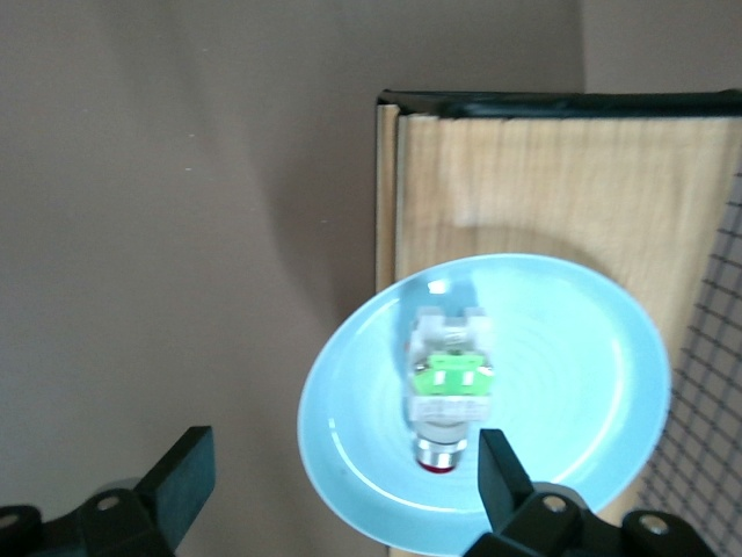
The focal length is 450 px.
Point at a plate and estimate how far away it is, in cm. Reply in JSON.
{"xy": [569, 384], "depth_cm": 23.7}
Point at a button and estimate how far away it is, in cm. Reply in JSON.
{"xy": [450, 389], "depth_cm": 20.0}
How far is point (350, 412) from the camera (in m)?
0.24
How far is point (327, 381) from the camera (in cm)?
21.9
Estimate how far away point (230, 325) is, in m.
0.39
